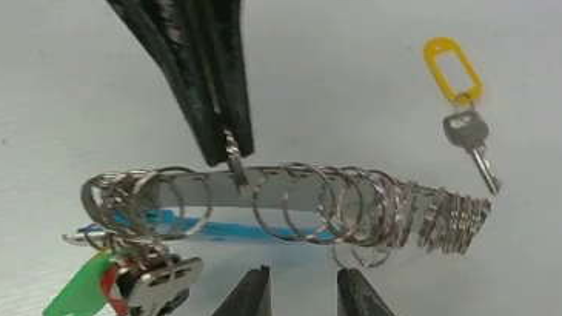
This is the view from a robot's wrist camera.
do the fingertips undershoot the yellow-tagged key @ (x=441, y=47) when the gripper goes 10cm forward?
Answer: Yes.
Should the robot move its gripper left or right to get away from the yellow-tagged key @ (x=441, y=47)?
Answer: Left.
